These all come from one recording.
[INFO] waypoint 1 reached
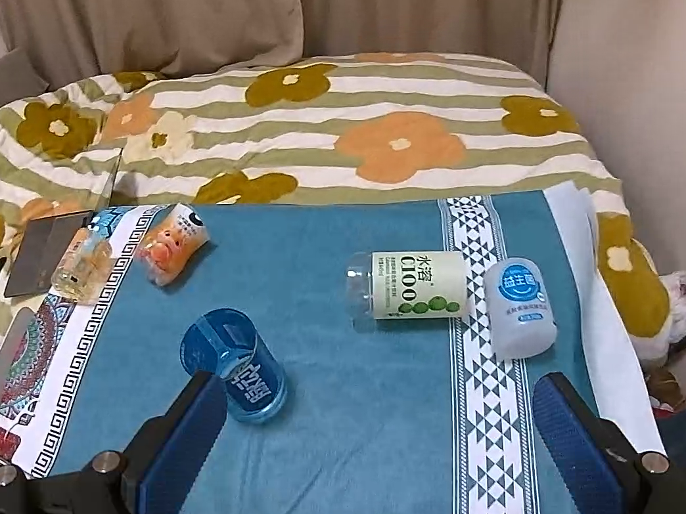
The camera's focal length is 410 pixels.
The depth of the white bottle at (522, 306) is 32.3 cm.
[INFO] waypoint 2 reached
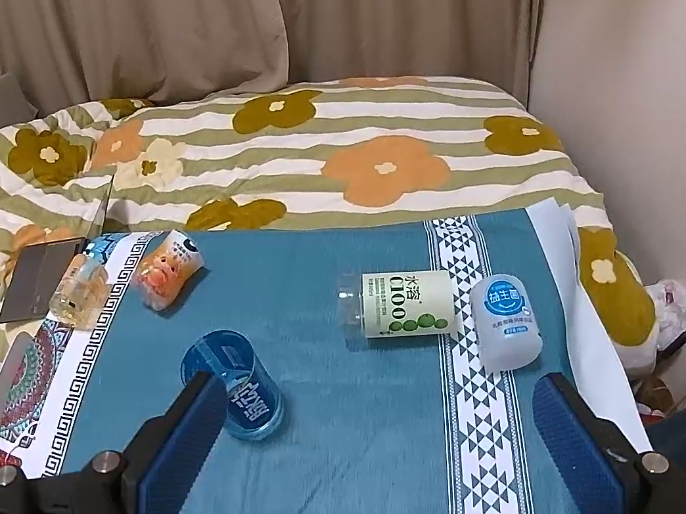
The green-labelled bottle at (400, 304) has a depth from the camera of 36.2 cm.
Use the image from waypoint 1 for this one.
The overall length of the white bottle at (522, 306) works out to 9.0 cm.
